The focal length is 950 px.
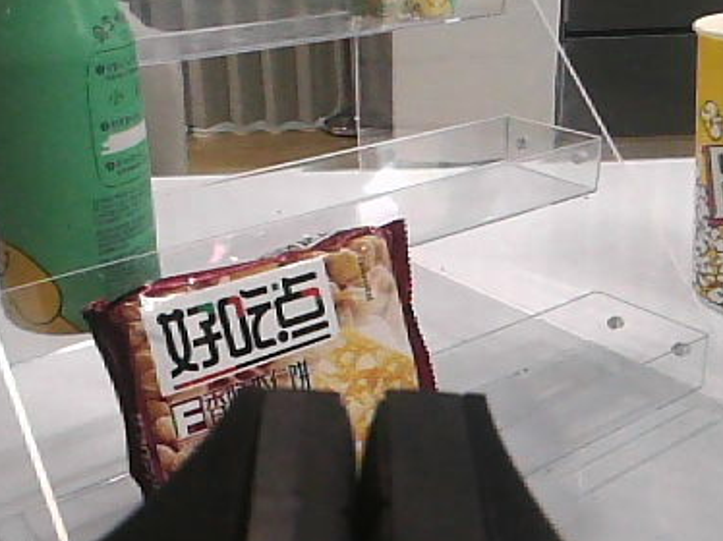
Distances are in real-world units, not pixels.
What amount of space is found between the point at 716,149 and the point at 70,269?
39.8 centimetres

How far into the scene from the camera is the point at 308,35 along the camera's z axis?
0.490 m

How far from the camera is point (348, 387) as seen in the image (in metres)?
0.394

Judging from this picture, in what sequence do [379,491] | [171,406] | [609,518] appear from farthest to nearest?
[609,518] → [171,406] → [379,491]

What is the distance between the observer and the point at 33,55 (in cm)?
33.8

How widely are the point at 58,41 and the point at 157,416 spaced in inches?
5.51

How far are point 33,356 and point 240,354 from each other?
0.084m

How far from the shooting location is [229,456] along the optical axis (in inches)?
3.91

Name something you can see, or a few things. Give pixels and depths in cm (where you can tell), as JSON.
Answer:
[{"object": "green bottle", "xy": [53, 74], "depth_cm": 34.1}, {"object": "clear acrylic shelf", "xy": [321, 14]}]

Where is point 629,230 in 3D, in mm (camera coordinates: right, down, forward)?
(215, -32, 760)

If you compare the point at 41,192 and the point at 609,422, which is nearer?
the point at 41,192

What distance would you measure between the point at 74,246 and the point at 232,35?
0.150 meters

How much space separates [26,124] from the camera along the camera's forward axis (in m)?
0.347

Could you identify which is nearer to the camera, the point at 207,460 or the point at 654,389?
the point at 207,460

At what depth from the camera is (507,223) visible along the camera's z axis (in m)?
0.790

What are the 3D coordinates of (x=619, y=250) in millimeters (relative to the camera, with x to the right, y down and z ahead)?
(196, -16, 722)

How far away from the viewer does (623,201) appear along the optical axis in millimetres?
824

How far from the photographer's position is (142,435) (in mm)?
350
